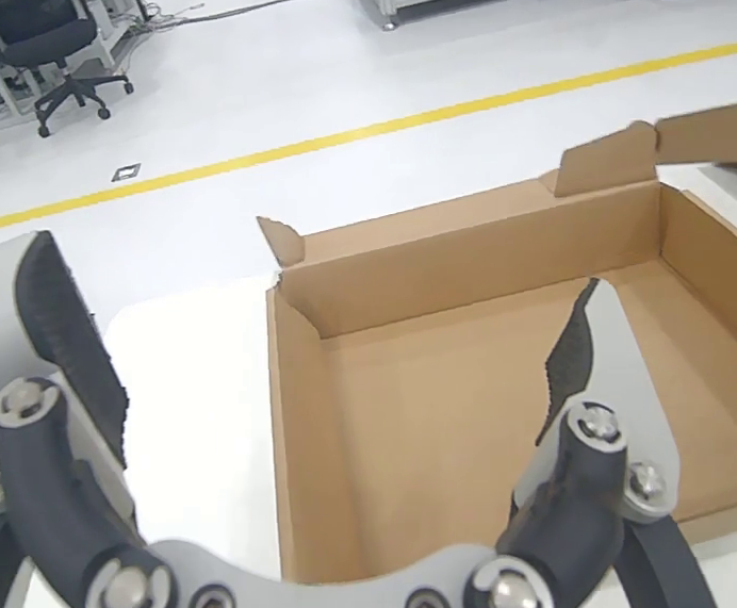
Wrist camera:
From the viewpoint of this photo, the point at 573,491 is 8.0 centimeters away.
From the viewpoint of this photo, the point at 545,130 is 191.3 centimeters away.
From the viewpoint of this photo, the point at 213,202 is 194.1 centimeters away.
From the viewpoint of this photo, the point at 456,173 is 183.1 centimeters away.
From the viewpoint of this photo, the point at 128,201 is 204.7 centimeters away.
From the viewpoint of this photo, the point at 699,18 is 234.5 centimeters away.
